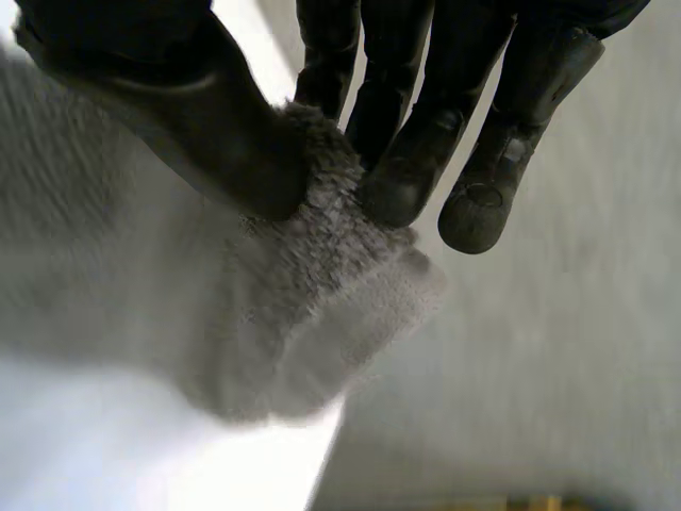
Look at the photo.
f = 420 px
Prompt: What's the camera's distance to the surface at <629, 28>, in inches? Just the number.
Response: 18.4

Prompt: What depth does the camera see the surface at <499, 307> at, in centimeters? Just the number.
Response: 66.4

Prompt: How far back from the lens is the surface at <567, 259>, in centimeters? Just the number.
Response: 60.8

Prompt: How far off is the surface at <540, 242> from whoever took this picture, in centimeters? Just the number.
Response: 60.5

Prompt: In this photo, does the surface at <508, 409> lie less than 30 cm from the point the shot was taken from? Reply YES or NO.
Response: NO

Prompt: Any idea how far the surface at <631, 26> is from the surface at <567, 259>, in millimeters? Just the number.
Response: 300

